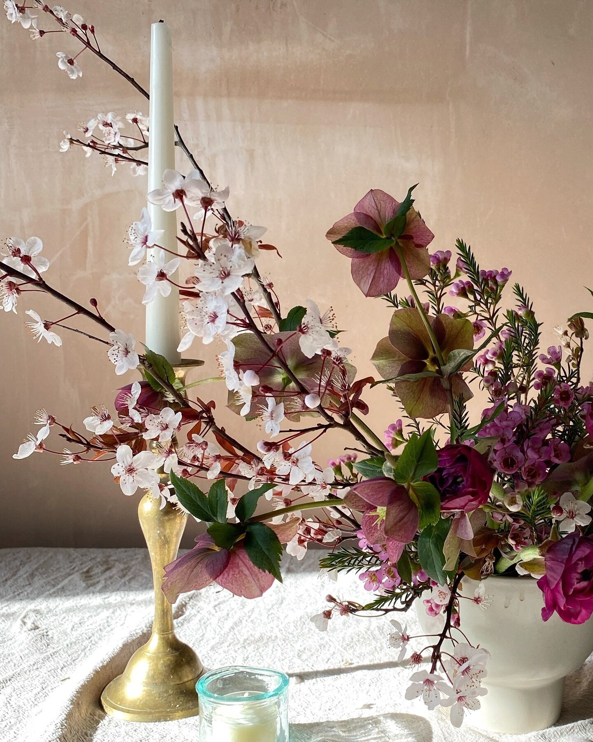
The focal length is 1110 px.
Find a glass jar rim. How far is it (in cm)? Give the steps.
Location: (241, 699)
Edge pixels: (196, 686), (288, 681)
Size in the image = √((288 − 196)² + (686 − 681)²) = 92 px
Physical size ≈ 6.3 cm
Distance = focal length × physical size / size in the image = 1110 × 6.3 / 92 = 76.0 cm
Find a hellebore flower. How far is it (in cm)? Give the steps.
Location: (222, 567)
Edge pixels: (162, 583), (296, 531)
Size in the image = √((296 − 162)² + (583 − 531)²) = 144 px
Physical size ≈ 7.5 cm
Distance = focal length × physical size / size in the image = 1110 × 7.5 / 144 = 57.8 cm
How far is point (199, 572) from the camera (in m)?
0.58
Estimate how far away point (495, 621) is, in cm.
75.4
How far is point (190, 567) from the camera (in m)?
0.58
